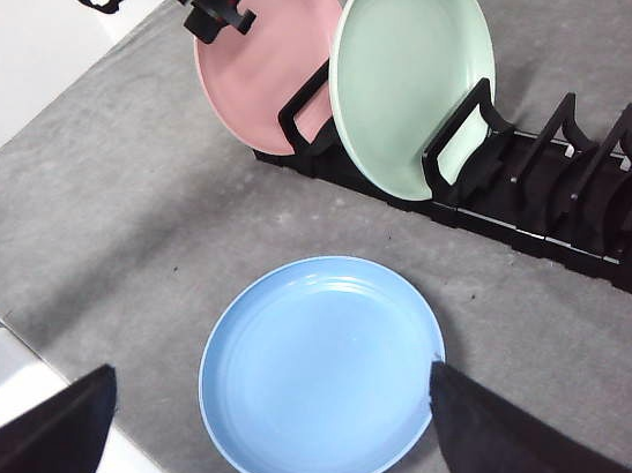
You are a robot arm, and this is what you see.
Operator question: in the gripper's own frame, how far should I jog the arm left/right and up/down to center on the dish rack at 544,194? In the tool frame, pointing the fingers straight at the dish rack at 544,194 calls for a shift of 8.8 inches right and 1.4 inches down.
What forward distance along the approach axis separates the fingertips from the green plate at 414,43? 15.2 inches in the pointing direction.
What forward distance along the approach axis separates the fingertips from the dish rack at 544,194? 12.4 inches in the pointing direction.
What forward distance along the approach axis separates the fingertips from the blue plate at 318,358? 10.6 inches in the pointing direction.
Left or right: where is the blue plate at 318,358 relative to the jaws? Hmm, right.
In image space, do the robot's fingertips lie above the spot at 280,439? Yes.
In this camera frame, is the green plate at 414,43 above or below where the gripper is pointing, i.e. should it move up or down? That's a move up.
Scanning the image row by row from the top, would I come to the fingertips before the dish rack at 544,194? No.
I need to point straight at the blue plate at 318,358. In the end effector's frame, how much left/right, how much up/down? Move the gripper 1.5 inches right and 6.5 inches down.
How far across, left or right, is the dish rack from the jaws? 8.8 inches right.
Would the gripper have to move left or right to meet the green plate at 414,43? For the green plate at 414,43, it's right.
